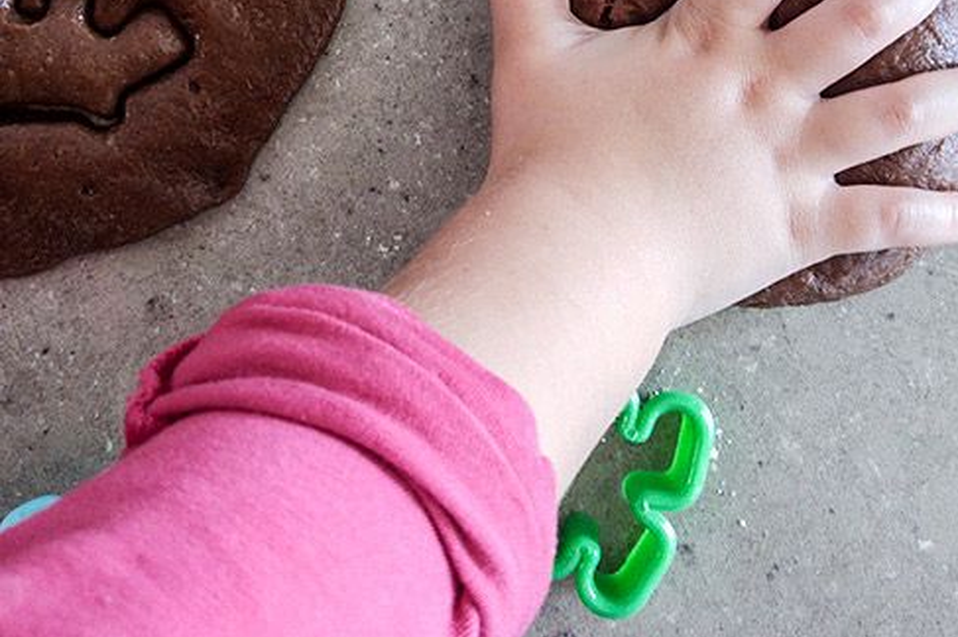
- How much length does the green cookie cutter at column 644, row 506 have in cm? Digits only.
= 5.6
